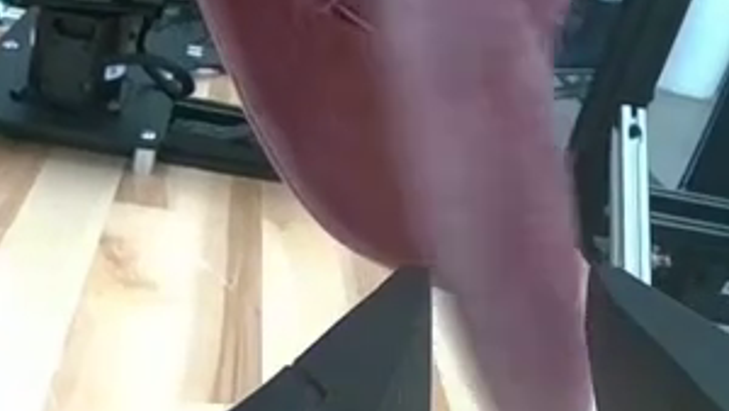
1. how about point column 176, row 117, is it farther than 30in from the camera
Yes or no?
no
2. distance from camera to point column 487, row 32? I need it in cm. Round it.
Looks like 11cm.
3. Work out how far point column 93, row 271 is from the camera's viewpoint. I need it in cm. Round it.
About 42cm from the camera.
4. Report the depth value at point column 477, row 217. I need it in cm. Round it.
That's 11cm.
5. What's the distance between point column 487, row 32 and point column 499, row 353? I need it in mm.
47mm
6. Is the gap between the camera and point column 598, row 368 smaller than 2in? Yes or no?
no
